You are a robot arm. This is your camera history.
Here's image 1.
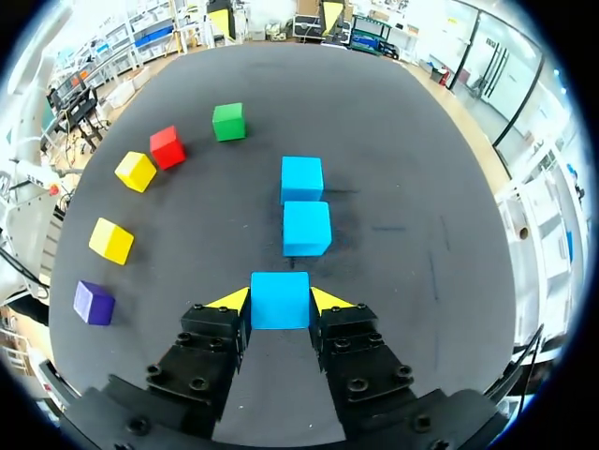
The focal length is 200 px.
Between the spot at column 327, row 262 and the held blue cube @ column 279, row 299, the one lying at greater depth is the spot at column 327, row 262.
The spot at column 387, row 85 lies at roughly 0.286 m from the camera.
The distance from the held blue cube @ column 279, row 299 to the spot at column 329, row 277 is 0.060 m.
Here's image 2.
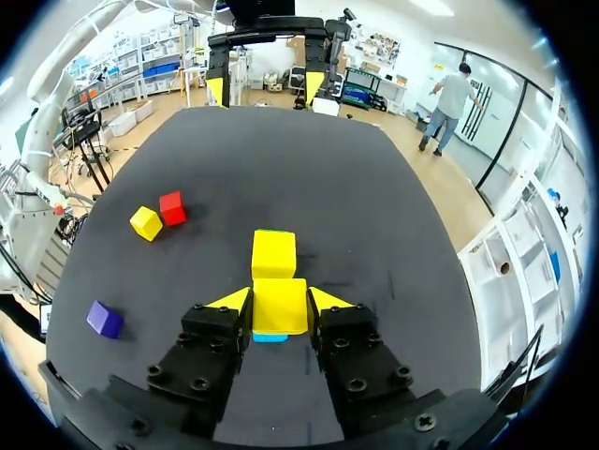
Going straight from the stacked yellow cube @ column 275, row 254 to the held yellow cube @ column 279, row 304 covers 0.042 m.
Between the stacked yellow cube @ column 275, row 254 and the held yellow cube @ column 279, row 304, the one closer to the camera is the held yellow cube.
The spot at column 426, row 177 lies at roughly 1.908 m from the camera.
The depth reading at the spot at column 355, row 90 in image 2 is 3.089 m.
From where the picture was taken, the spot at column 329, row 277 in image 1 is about 0.140 m away.
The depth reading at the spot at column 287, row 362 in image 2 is 0.156 m.
